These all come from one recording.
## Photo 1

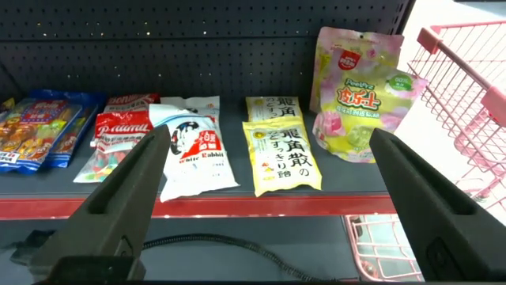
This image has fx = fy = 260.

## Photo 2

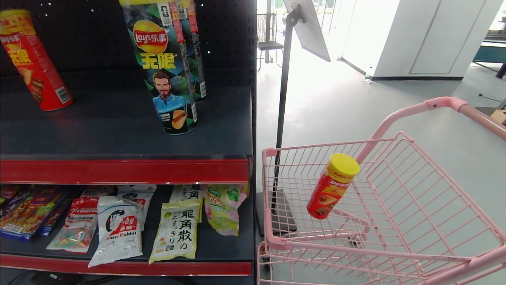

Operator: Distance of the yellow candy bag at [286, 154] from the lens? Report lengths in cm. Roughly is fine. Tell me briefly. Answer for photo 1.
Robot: Approximately 48 centimeters.
